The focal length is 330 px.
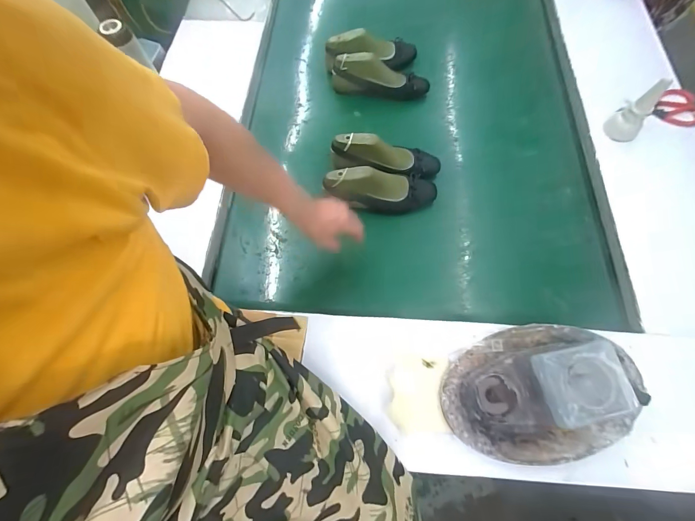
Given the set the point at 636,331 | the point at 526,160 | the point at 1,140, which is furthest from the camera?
the point at 526,160

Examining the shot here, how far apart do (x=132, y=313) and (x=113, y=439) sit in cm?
8.2

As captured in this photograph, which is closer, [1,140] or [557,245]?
[1,140]

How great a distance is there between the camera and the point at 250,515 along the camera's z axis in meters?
0.424

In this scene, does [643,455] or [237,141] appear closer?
[237,141]

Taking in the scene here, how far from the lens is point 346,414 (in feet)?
1.613

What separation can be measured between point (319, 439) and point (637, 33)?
52.87 inches

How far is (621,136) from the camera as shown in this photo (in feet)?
2.515

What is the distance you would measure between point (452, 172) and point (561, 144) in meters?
0.294

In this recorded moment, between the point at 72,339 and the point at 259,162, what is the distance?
35.5 cm

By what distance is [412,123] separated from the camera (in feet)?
2.803

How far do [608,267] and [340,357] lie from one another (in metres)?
0.583

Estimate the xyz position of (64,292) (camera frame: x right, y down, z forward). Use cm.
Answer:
(-14.4, 1.6, 16.6)

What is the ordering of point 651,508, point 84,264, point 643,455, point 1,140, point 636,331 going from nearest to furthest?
point 1,140
point 84,264
point 643,455
point 636,331
point 651,508

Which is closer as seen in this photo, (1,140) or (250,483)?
(1,140)

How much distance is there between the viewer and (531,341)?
581 mm

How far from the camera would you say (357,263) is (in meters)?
0.702

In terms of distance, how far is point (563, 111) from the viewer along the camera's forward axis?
87.6cm

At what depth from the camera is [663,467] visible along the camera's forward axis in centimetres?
52.1

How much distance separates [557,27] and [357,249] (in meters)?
0.935

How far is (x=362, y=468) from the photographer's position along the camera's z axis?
0.440 metres

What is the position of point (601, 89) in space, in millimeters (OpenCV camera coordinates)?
(782, -527, 1009)

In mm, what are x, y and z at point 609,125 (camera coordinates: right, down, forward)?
(622, -321, 775)
